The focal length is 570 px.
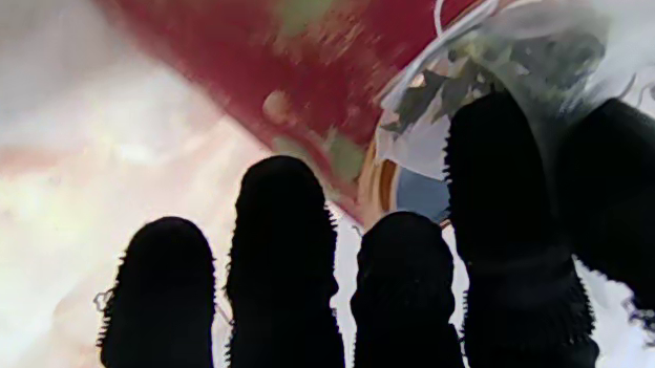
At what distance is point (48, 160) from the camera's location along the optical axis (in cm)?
29.3

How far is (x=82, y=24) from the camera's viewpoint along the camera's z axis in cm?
26.9

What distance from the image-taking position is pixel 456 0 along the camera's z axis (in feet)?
0.54

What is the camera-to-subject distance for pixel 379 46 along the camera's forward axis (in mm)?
165

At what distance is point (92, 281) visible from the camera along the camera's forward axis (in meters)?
0.35

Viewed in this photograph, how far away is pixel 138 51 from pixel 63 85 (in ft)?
0.13

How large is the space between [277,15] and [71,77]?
13.7 centimetres

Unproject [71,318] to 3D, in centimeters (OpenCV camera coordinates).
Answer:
(-15.2, 8.1, 35.6)

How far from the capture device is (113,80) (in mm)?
295

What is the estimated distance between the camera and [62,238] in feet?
1.06

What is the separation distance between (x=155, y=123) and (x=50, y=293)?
114mm

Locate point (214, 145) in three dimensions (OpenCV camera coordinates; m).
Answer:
(-0.068, -0.023, 0.362)

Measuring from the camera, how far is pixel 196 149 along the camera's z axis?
354mm

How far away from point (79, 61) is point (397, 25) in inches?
6.85

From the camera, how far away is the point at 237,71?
0.20 meters

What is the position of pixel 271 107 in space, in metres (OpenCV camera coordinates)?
(-0.017, -0.024, 0.189)

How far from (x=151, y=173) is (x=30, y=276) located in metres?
0.08
